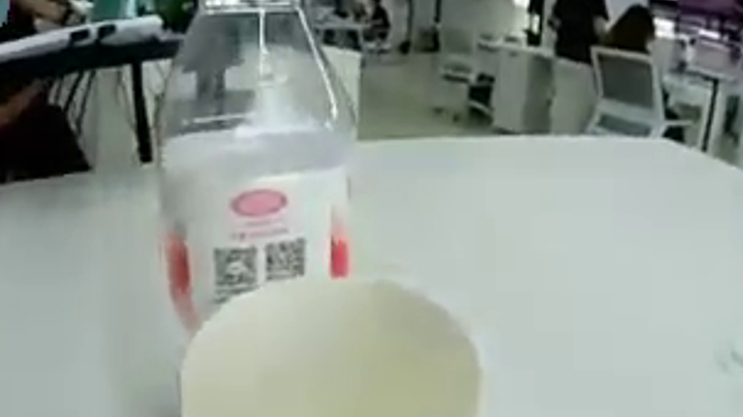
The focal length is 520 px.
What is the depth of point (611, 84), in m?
2.34
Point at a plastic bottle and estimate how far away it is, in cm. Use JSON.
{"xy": [253, 111], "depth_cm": 12.2}
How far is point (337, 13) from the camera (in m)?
5.39
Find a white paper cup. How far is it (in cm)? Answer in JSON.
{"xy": [290, 356], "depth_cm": 12.2}
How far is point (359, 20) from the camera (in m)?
5.39
